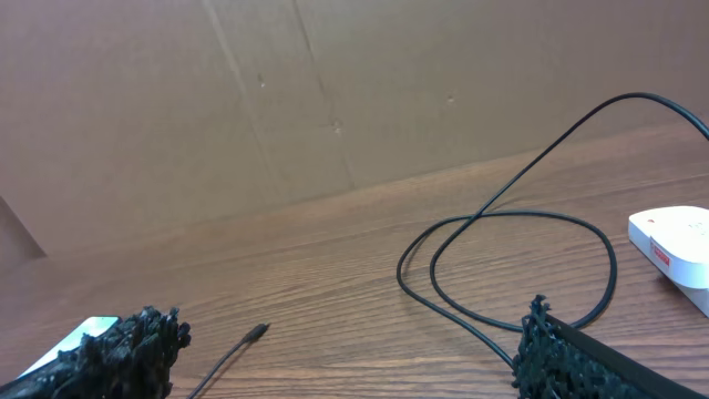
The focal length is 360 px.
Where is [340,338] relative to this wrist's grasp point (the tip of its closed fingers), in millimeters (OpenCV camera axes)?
(-10, 102, 255)

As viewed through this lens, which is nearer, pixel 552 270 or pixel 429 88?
pixel 552 270

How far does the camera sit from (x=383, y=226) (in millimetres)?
512

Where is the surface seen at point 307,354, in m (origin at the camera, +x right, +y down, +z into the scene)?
(-0.042, 0.151, 0.346)

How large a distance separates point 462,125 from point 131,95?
60.0 centimetres

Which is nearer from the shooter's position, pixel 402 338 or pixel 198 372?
pixel 402 338

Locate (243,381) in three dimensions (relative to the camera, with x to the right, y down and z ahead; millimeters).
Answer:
(-103, 175, 340)

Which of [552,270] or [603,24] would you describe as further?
[603,24]

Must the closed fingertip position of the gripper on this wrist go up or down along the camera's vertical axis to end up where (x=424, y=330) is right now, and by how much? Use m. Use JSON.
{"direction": "down", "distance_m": 0.086}

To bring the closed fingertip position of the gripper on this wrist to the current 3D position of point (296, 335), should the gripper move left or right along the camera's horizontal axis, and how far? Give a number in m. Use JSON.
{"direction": "left", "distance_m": 0.057}

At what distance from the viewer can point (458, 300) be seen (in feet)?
1.13

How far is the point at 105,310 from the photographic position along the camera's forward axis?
55.0 centimetres

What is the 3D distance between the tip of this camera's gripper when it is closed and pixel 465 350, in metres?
0.24

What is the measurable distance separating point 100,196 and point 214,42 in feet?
1.49

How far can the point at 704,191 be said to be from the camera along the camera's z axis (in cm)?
37.1

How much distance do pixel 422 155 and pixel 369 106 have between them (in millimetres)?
123

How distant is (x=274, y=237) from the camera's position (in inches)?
23.35

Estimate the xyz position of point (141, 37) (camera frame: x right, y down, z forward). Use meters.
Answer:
(-0.360, -0.276, 0.611)

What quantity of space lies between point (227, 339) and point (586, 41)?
61.4 cm

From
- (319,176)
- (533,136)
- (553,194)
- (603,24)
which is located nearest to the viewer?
(553,194)

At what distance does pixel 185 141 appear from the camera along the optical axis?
2.249 ft

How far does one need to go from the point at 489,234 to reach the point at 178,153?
1.924 ft

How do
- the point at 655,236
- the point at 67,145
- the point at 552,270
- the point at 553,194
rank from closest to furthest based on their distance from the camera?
the point at 655,236
the point at 552,270
the point at 553,194
the point at 67,145

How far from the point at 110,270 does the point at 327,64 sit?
565mm

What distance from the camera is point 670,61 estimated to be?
496 millimetres

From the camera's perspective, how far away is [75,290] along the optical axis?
65.2cm

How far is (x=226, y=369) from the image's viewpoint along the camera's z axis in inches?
14.16
